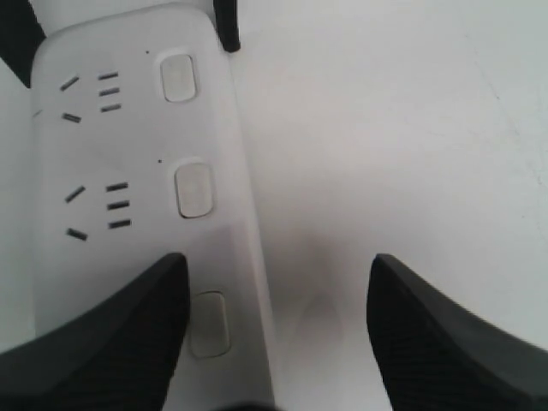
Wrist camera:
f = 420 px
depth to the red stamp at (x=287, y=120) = Not in view
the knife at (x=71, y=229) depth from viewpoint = Can't see any knife
